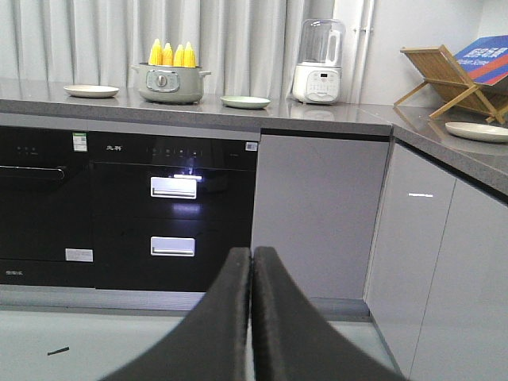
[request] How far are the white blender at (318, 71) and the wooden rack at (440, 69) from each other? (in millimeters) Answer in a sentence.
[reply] As the crow flies, the white blender at (318, 71) to the wooden rack at (440, 69) is 489 millimeters.
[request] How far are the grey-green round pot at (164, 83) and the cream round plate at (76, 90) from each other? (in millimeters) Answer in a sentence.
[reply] As the crow flies, the grey-green round pot at (164, 83) to the cream round plate at (76, 90) is 324 millimeters.
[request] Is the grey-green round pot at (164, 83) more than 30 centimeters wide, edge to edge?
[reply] Nope.
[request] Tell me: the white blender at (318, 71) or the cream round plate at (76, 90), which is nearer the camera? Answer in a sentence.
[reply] Of the white blender at (318, 71) and the cream round plate at (76, 90), the one in front from the camera's view is the cream round plate.
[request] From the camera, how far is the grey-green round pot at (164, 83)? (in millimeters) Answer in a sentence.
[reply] The camera is separated from the grey-green round pot at (164, 83) by 1398 millimeters.
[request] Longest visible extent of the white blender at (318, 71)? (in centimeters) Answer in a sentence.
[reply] In the real world, the longest dimension of the white blender at (318, 71) is about 36.6 centimeters.
